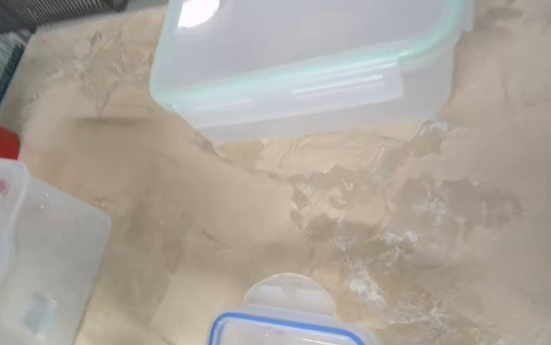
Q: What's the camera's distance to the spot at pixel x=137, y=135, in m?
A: About 0.365 meters.
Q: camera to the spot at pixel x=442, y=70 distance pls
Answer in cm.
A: About 21.6 centimeters.
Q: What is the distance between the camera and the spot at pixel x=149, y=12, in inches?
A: About 17.6 inches.
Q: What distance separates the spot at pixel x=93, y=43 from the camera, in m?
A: About 0.473 meters.
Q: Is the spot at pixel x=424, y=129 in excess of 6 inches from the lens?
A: Yes.
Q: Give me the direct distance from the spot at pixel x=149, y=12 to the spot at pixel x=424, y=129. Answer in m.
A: About 0.349 meters.
